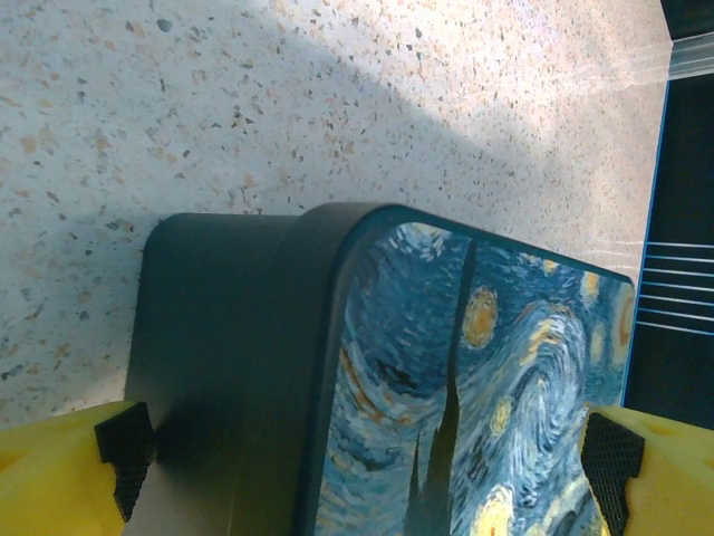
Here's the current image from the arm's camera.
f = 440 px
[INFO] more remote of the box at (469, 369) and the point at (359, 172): The point at (359, 172)
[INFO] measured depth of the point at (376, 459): 7 cm
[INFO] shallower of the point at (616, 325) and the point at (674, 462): The point at (674, 462)
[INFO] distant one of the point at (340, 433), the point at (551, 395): The point at (551, 395)
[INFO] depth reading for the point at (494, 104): 23 cm
